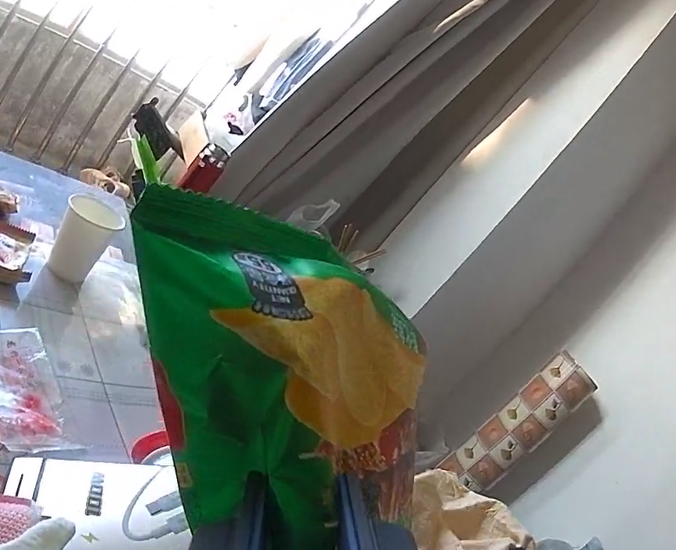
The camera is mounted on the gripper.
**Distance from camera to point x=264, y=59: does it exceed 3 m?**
no

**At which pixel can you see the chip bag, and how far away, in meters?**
x=287, y=410, 0.10 m

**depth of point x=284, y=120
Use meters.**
1.24 m

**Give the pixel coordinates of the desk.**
x=106, y=348

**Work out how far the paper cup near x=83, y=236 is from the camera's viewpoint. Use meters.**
0.46 m

